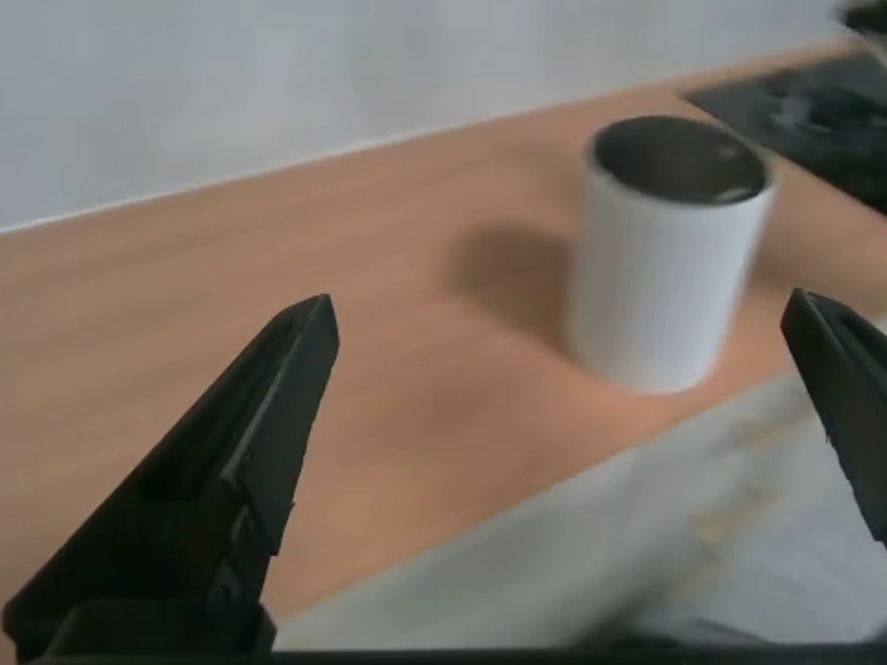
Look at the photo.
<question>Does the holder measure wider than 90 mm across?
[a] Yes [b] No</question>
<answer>[a]</answer>
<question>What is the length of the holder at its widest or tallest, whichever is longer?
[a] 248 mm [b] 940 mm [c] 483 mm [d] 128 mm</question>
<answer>[a]</answer>
